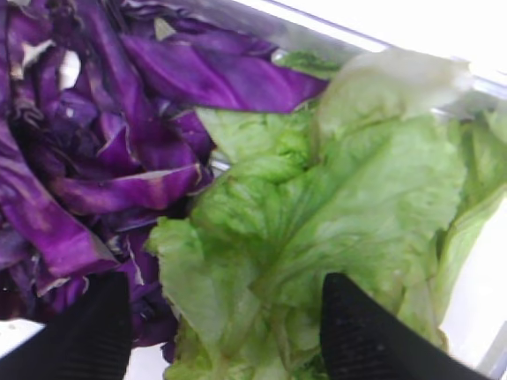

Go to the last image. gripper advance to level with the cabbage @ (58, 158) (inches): 1.5
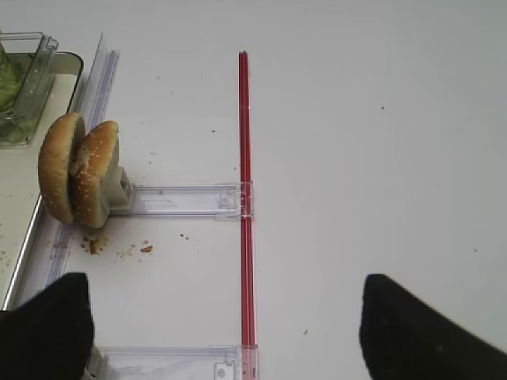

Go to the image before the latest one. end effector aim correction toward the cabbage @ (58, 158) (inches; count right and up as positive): (-2.2, 1.2)
